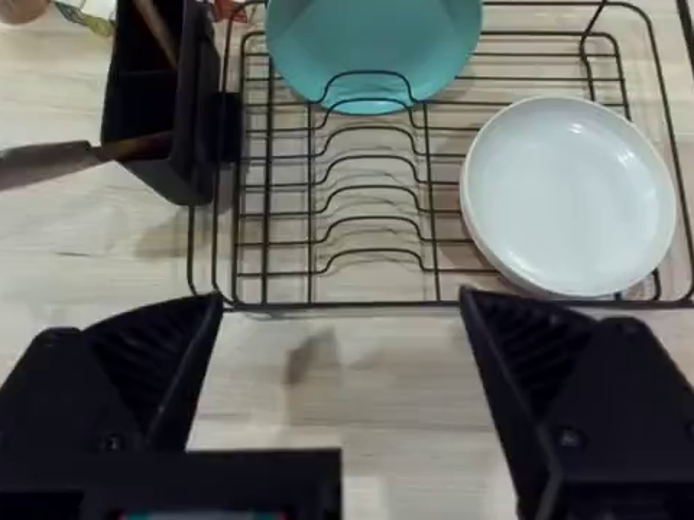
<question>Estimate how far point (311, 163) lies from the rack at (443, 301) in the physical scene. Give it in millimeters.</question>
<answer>175mm.</answer>
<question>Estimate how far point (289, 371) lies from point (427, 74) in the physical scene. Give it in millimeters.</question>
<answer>293mm.</answer>
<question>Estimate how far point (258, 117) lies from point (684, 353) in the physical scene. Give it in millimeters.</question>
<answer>438mm.</answer>
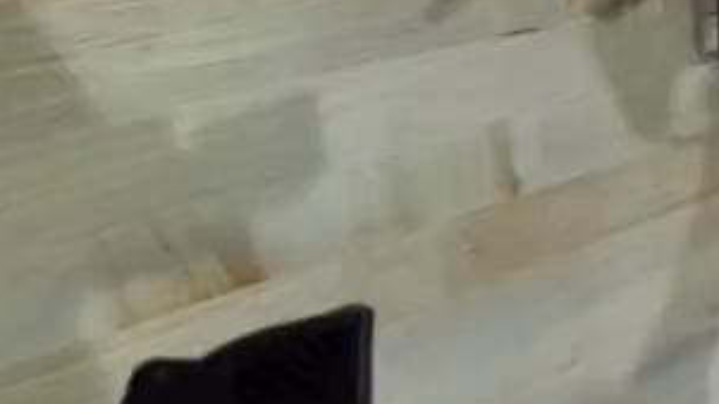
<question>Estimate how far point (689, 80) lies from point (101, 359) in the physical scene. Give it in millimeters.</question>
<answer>401mm.</answer>
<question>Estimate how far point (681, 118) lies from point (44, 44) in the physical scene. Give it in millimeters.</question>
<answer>397mm.</answer>
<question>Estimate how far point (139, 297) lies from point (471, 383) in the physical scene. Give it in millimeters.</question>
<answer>212mm.</answer>
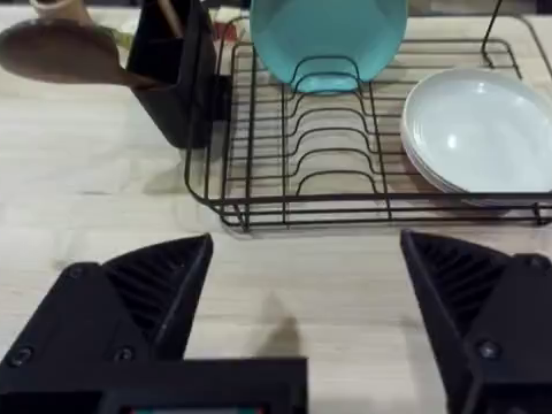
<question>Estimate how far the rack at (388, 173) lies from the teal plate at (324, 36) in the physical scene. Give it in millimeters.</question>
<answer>183mm.</answer>
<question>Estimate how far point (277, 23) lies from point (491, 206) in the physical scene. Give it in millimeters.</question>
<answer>312mm.</answer>
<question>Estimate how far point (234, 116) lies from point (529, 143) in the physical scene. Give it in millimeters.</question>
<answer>336mm.</answer>
